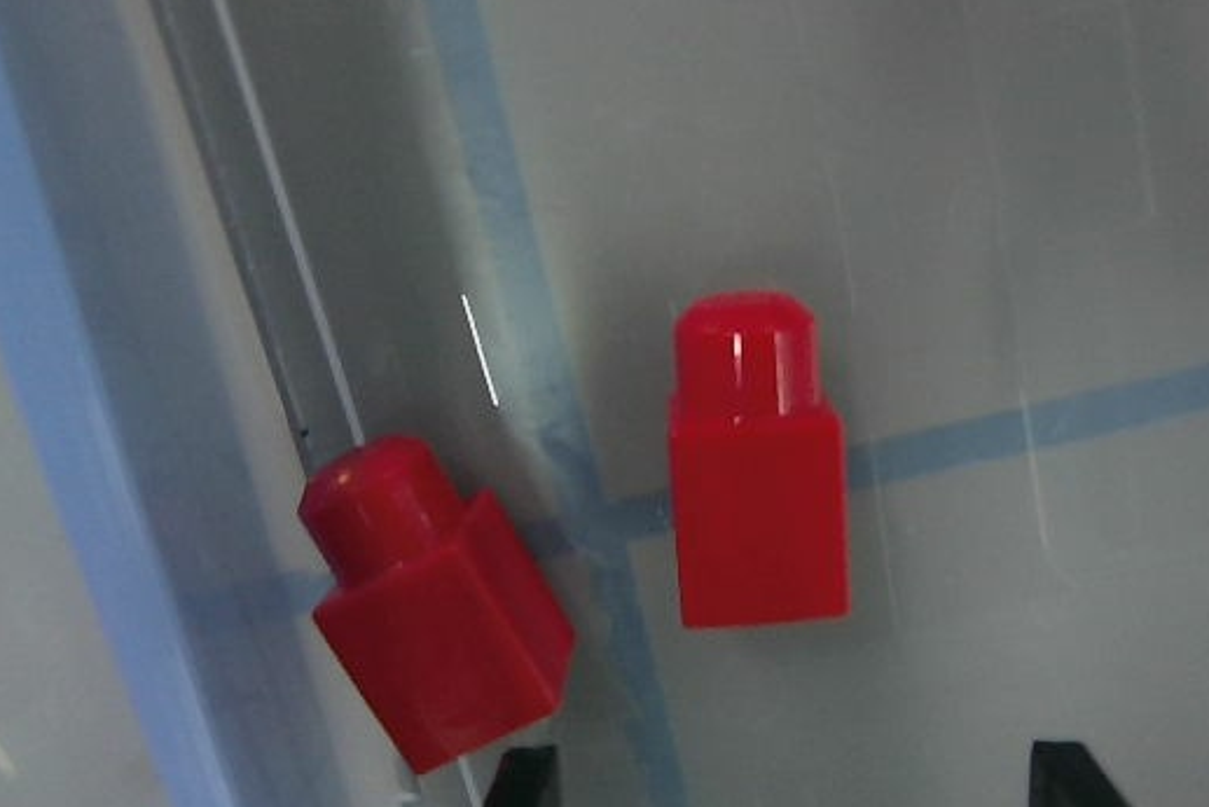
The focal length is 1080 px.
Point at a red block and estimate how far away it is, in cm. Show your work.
Location: (445, 623)
Opposite edges: (343, 456), (509, 730)
Apparent size = sqrt((509 - 343)^2 + (730 - 456)^2) = 320 px
True size: about 5.9 cm
Distance = focal length * true size / apparent size = 1080 * 5.9 / 320 = 19.9 cm
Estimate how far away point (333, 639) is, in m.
0.196
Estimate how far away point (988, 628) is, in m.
0.243
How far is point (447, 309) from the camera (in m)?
0.221
